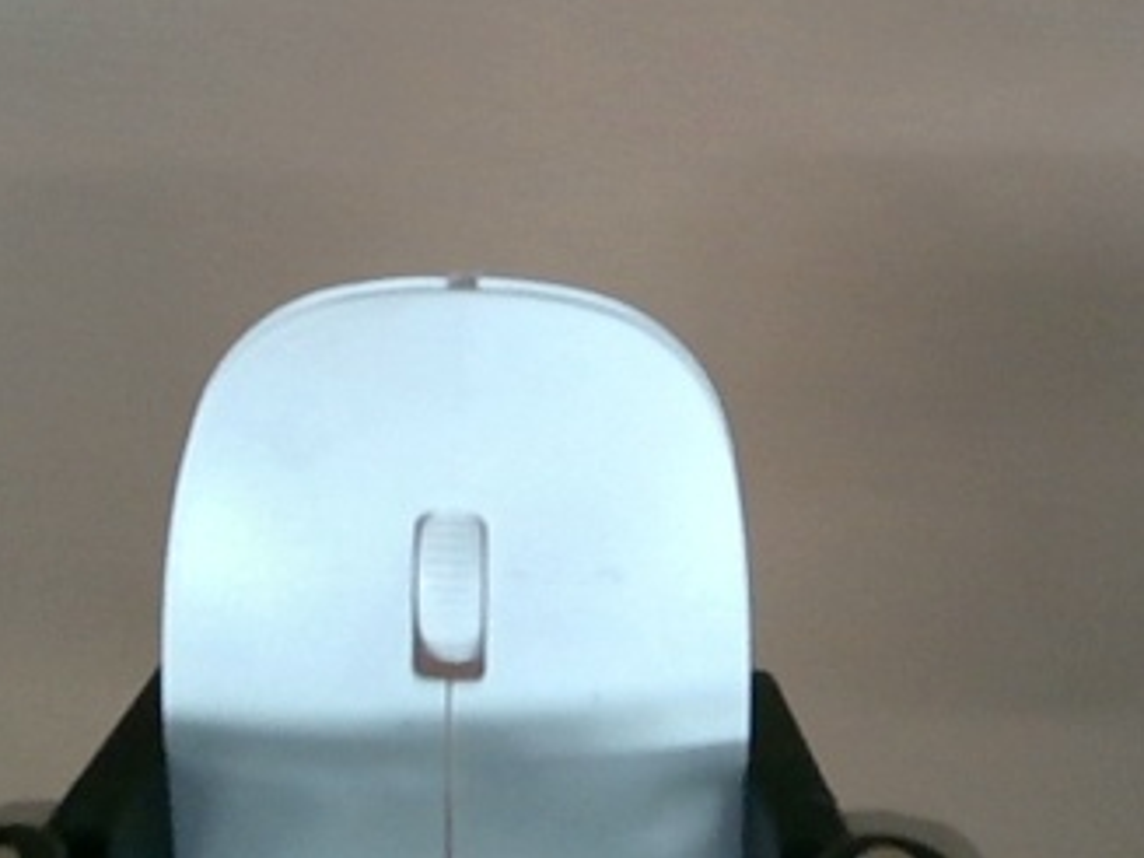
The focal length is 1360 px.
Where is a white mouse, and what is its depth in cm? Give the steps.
Position in the image: (456, 555)
Opposite edges: (166, 682), (746, 682)
Span in pixels = 746 − 166 = 580 px
Real span ≈ 5.9 cm
Depth = focal length × real span ÷ span in pixels = 1360 × 5.9 ÷ 580 = 13.8 cm
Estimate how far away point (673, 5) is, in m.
0.25
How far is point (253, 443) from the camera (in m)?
0.14
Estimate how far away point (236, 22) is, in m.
0.26
